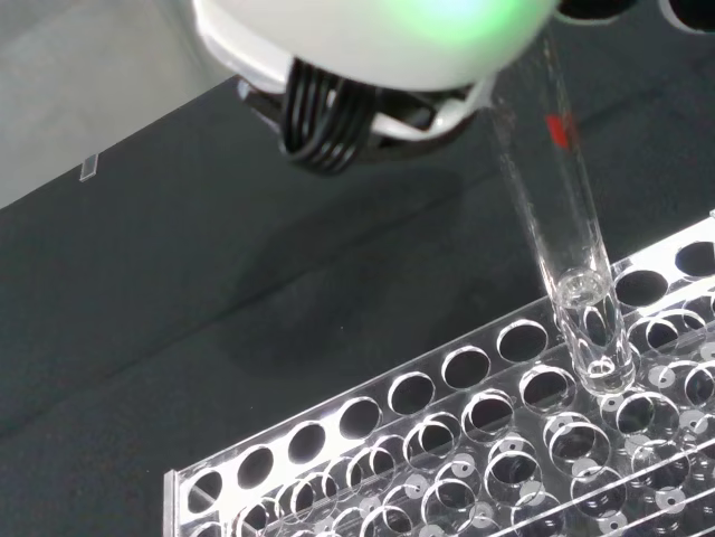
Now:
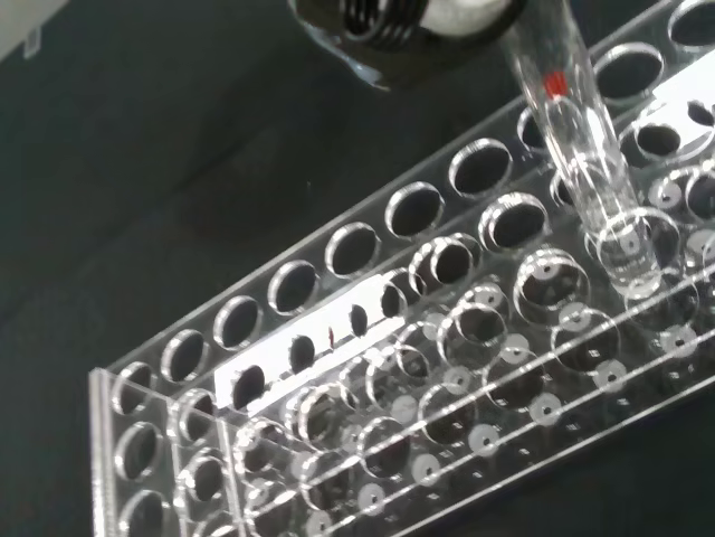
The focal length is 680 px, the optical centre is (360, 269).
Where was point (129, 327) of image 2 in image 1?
[163, 437]
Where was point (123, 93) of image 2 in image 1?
[175, 224]
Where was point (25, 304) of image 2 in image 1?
[58, 406]
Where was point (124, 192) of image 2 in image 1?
[169, 313]
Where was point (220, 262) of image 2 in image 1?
[259, 386]
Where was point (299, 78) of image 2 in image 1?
[343, 235]
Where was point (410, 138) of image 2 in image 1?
[440, 299]
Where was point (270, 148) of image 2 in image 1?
[313, 290]
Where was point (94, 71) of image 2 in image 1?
[148, 201]
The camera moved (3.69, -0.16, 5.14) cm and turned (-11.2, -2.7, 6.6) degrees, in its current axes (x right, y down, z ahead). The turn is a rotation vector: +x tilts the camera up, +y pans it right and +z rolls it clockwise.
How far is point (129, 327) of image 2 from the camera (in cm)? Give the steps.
In image 1: (163, 437)
Lens distortion: small
Without the rotation = (163, 437) rotated by (11.2, 2.7, -6.6) degrees = (215, 319)
Parallax in x = 215 - 129 = 86 px
Pixels from centre = 215 - 360 = -145 px
Depth = (focal length · move right - pixels from centre · move ahead) / parallax = (680 · 3.69 - (-145) · 5.14) / 86 = (2509.2 - (-745.3)) / 86 = 3254.5 / 86 = 37.8 cm
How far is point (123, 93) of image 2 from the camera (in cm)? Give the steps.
In image 1: (175, 224)
Lens distortion: small
Without the rotation = (175, 224) rotated by (11.2, 2.7, -6.6) degrees = (192, 109)
Parallax in x = 192 - 123 = 69 px
Pixels from centre = 192 - 360 = -168 px
Depth = (focal length · move right - pixels from centre · move ahead) / parallax = (680 · 3.69 - (-168) · 5.14) / 69 = (2509.2 - (-863.52)) / 69 = 3372.72 / 69 = 48.9 cm
